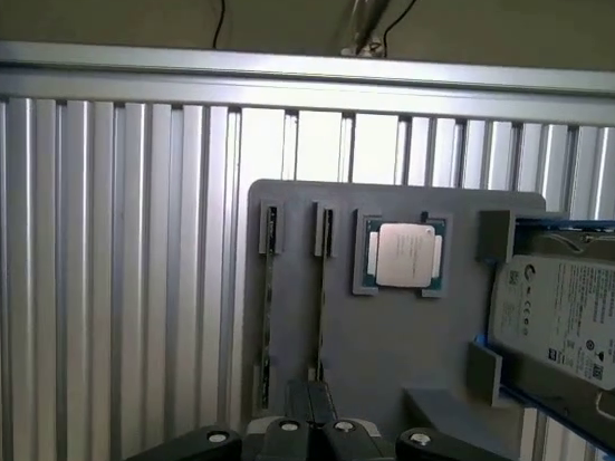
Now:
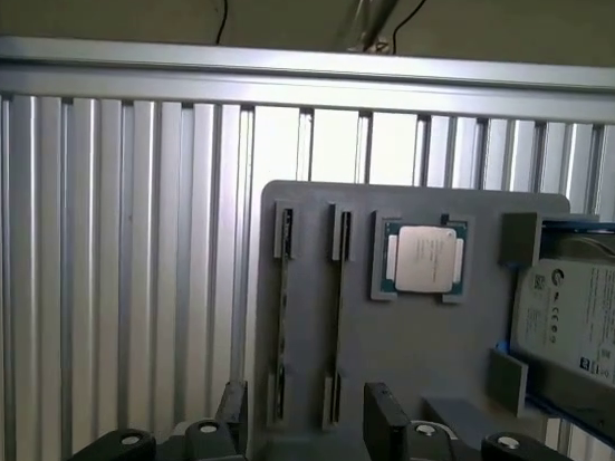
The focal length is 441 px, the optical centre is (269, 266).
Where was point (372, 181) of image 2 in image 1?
[355, 180]
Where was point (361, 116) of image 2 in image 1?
[344, 117]
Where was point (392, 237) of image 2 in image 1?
[373, 234]
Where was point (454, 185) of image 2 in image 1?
[434, 184]
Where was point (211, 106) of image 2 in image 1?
[200, 108]
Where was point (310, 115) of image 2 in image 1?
[296, 116]
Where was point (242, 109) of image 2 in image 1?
[230, 111]
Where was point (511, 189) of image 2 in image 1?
[490, 187]
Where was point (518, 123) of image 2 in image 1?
[496, 124]
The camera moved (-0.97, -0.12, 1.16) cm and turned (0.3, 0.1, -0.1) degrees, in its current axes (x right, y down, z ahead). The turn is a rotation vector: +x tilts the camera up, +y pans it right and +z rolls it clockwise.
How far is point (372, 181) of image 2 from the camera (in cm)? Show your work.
Same point in image 1: (355, 180)
Lens distortion: small
Corrected for the turn = (355, 180) rotated by (-0.3, -0.1, 0.1) degrees = (354, 183)
Disparity in x = 354 - 372 = -18 px
Pixels from centre = 354 - 269 = 85 px
Depth = (focal length * move right - pixels from centre * move ahead) / disparity = (441 * (-0.97) - 85 * 1.16) / (-18) = (-427.77 - 98.6) / (-18) = -526.37 / (-18) = 29.2 cm
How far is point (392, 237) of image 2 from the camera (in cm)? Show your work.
Same point in image 1: (373, 234)
Lens distortion: small
Corrected for the turn = (373, 234) rotated by (-0.3, -0.1, 0.1) degrees = (372, 237)
Disparity in x = 372 - 392 = -20 px
Pixels from centre = 372 - 269 = 103 px
Depth = (focal length * move right - pixels from centre * move ahead) / disparity = (441 * (-0.97) - 103 * 1.16) / (-20) = (-427.77 - 119.48) / (-20) = -547.25 / (-20) = 27.4 cm
